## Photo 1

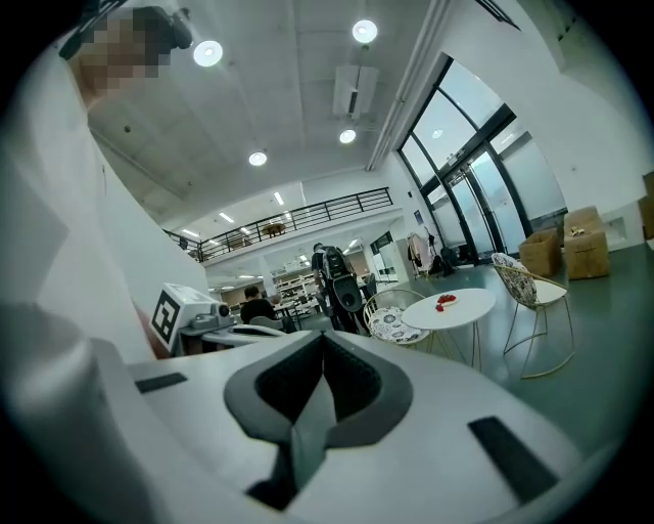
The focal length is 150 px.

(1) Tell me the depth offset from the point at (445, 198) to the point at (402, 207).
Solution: 1.52m
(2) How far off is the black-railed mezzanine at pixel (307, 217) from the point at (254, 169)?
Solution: 2.62m
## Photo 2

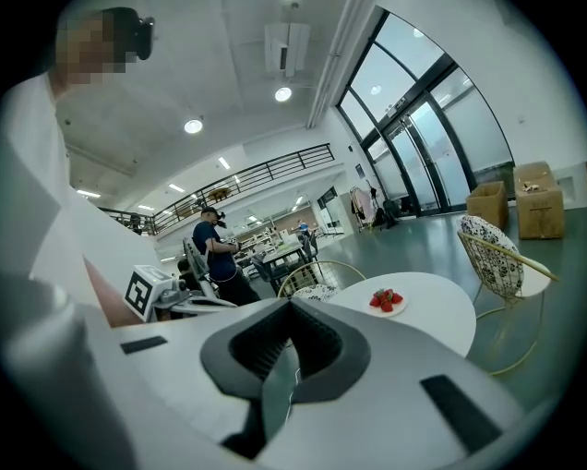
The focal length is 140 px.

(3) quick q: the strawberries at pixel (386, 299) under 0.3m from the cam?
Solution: no
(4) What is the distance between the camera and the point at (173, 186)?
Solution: 4.40m
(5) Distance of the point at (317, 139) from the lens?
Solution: 4.87m
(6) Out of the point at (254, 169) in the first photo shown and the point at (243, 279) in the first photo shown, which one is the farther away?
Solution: the point at (243, 279) in the first photo shown
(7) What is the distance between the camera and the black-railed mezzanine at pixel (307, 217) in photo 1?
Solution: 5.39m
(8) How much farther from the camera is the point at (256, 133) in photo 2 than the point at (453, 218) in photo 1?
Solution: 0.90m
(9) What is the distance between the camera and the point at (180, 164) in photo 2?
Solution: 4.01m
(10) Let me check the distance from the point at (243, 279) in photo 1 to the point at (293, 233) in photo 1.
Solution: 2.76m
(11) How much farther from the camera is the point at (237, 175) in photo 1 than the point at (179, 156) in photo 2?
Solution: 0.92m
